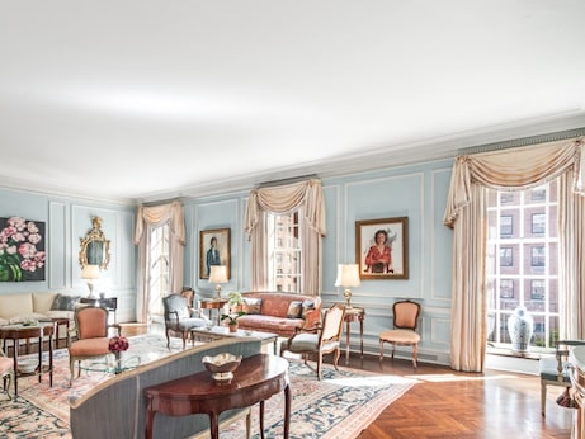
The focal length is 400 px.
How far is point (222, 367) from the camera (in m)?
2.02
